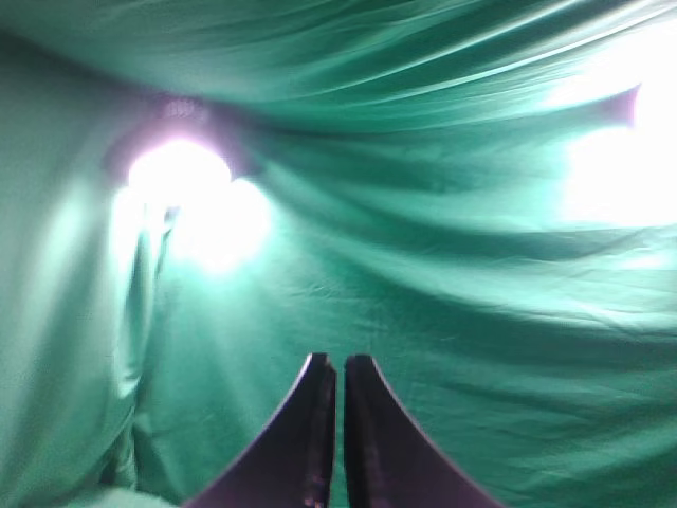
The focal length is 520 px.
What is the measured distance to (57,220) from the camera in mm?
863

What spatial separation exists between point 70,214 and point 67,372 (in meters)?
0.282

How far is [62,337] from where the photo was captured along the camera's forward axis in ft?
2.979

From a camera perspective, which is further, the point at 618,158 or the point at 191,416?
the point at 191,416

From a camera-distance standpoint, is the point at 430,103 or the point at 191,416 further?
the point at 191,416

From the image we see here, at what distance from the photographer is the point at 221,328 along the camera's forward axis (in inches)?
39.18

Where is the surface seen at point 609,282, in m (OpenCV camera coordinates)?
(0.357, 0.061, 0.693)

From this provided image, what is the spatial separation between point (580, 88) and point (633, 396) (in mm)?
404

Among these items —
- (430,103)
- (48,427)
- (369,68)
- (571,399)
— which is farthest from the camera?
(48,427)

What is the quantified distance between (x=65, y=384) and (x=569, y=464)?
826 mm

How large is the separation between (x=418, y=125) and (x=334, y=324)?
0.362m

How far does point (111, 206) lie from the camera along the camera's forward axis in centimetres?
93.0

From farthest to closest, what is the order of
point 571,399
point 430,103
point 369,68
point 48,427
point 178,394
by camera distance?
point 178,394 > point 48,427 > point 571,399 > point 430,103 > point 369,68

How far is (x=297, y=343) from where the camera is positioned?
91.6 centimetres

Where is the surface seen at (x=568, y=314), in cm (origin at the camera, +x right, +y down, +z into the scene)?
(31.3, 10.9, 71.7)

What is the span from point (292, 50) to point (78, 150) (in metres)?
0.509

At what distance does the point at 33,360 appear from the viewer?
0.875 metres

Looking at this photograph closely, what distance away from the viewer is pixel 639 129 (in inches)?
23.89

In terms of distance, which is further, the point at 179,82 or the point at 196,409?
the point at 196,409

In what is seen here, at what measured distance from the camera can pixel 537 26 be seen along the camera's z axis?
423mm

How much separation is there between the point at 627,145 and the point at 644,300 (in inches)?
7.89

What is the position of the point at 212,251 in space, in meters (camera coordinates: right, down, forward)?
(-0.252, 0.031, 1.018)

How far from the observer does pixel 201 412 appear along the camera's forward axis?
997 millimetres
